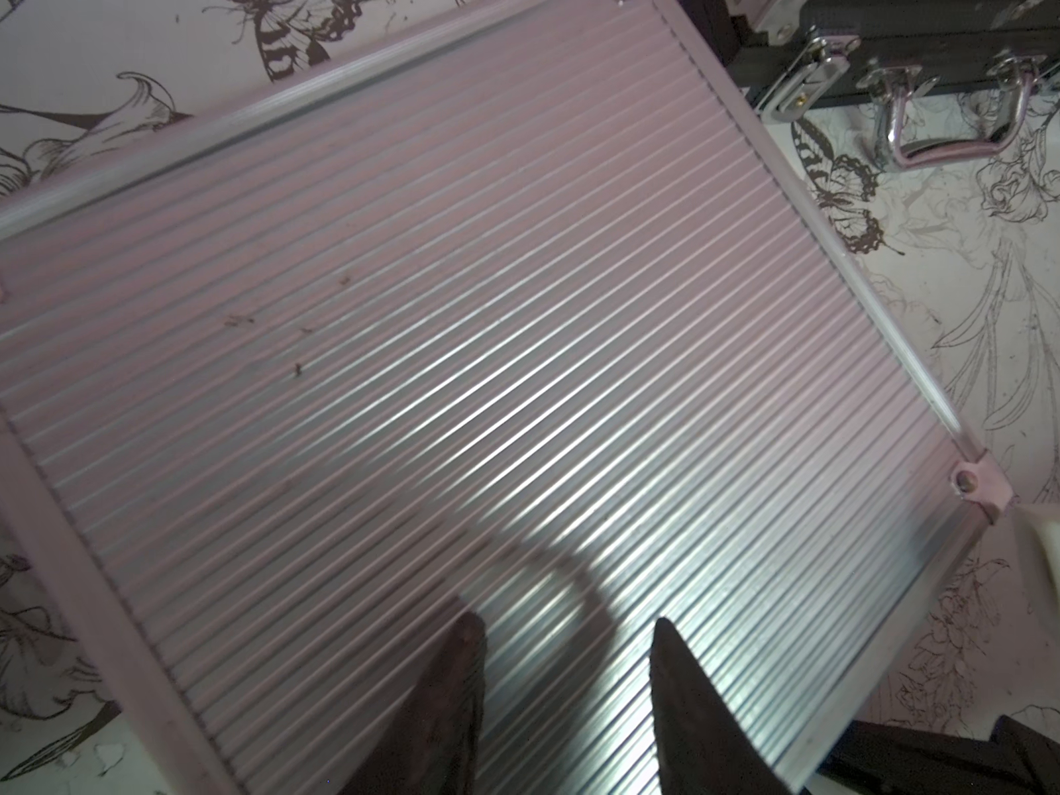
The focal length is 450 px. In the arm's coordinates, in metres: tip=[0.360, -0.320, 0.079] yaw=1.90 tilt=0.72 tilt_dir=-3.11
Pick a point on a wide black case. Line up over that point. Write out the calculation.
Wide black case: pixel (917, 28)
Spot straight below the gripper: (557, 626)
Offset right in the picture ≈ 0.161 m
Offset up in the picture ≈ 0.214 m
Picture right, in the arm's axes = (cos(yaw), sin(yaw)) = (cos(1.90), sin(1.90)) = (-0.323, 0.946)
Picture up, in the arm's axes = (-sin(yaw), cos(yaw)) = (-0.946, -0.323)
Move = offset right × picture right + offset up × picture up = 0.161 × (-0.323, 0.946) + 0.214 × (-0.946, -0.323) = (-0.254, 0.083) m
Goal = tip + move = (0.360, -0.320) + (-0.254, 0.083) = (0.106, -0.237) m
Length of the move = √((-0.254)² + 0.083²) = 0.267 m
Already lined up (within 0.02 m)? 0.267 ≥ 0.02, so no
